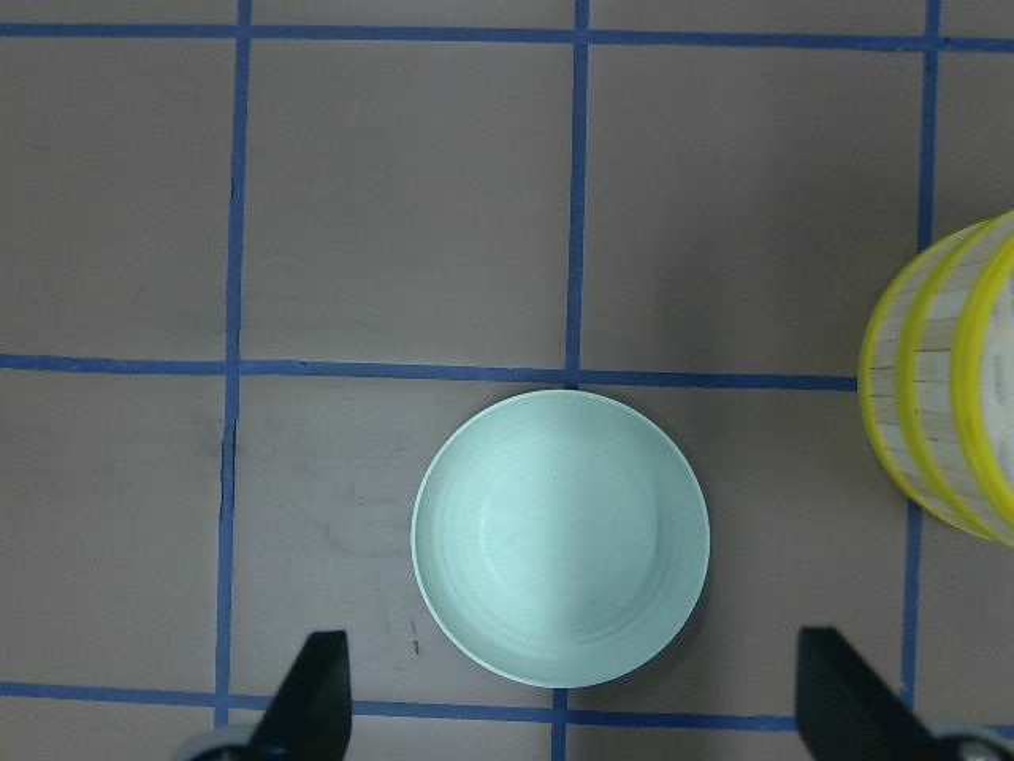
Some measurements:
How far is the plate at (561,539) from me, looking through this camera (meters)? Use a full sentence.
From the viewpoint of this photo, the plate at (561,539) is 0.516m away.
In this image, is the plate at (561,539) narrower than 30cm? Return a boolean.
True
